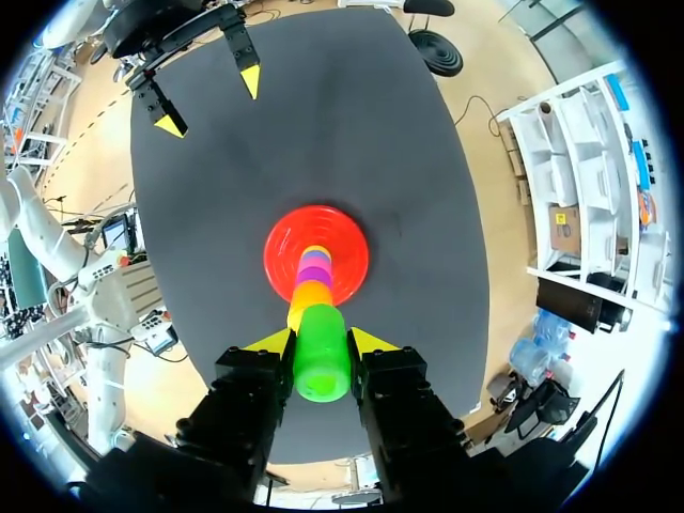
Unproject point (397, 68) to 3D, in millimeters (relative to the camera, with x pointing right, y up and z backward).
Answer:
(137, 365, -333)

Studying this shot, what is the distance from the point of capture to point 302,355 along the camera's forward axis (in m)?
0.091

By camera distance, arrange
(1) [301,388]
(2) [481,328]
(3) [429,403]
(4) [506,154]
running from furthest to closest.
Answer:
1. (4) [506,154]
2. (2) [481,328]
3. (1) [301,388]
4. (3) [429,403]

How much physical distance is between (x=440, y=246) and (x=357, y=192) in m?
0.183

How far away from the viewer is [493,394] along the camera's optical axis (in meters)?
1.194

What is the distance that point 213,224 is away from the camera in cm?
36.3

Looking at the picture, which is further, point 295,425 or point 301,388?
point 295,425

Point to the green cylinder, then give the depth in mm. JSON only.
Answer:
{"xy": [322, 374], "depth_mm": 85}

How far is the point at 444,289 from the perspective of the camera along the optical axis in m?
0.393

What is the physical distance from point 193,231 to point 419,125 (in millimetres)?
461

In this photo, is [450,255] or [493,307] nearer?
[450,255]

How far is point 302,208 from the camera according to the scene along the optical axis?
0.348 metres

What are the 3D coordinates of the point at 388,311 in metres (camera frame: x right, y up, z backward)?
(0.109, -0.114, -0.395)

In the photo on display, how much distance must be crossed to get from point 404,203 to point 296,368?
343mm

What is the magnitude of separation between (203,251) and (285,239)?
0.537 feet

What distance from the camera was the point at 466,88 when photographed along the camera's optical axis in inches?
39.62

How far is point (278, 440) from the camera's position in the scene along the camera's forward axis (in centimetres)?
43.1

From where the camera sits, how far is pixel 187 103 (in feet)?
1.066
